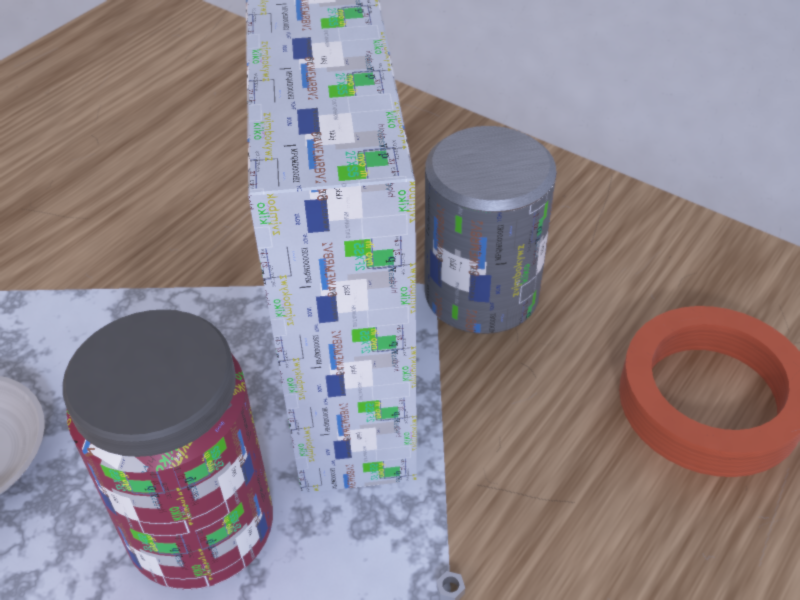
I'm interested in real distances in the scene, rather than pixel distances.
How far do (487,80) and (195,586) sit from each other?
4.952 feet

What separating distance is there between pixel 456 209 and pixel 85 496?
0.256 metres

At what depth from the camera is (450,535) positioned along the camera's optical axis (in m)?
0.494

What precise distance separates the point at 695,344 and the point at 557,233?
0.418 feet

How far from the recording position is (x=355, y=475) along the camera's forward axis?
50.4 centimetres

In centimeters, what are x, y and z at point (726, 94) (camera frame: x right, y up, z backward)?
(62.4, 39.3, -179.2)

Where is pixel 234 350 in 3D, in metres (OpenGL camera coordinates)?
(-0.102, -0.031, -0.581)

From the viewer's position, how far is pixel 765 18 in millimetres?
1972

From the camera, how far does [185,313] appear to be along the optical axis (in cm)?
42.1

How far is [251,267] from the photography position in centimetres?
63.1

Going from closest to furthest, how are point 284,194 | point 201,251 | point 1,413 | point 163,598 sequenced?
point 284,194 < point 163,598 < point 1,413 < point 201,251

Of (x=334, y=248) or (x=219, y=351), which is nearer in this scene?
(x=334, y=248)

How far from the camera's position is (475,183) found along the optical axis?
0.515 m

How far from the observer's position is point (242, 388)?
41.6 centimetres

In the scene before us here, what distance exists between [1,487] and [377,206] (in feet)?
0.903

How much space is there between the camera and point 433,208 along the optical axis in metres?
0.531

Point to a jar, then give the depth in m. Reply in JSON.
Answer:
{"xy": [171, 446], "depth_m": 0.385}

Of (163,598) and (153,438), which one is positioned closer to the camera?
(153,438)
